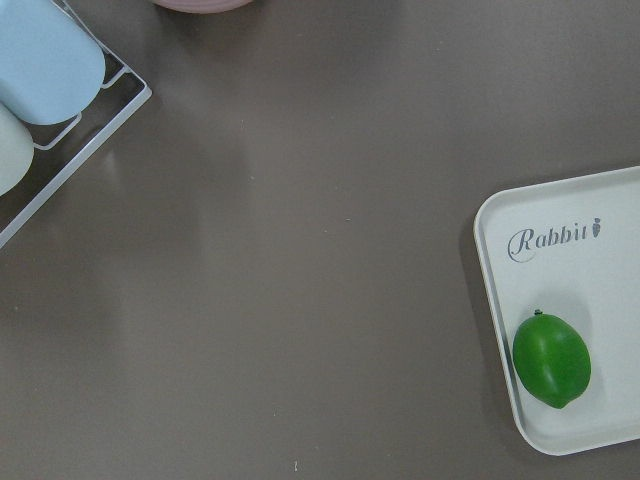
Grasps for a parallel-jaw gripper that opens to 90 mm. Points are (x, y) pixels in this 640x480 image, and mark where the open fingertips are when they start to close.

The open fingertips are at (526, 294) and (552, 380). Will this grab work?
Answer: No

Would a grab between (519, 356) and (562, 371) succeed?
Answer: No

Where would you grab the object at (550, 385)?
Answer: [[521, 302], [556, 410]]

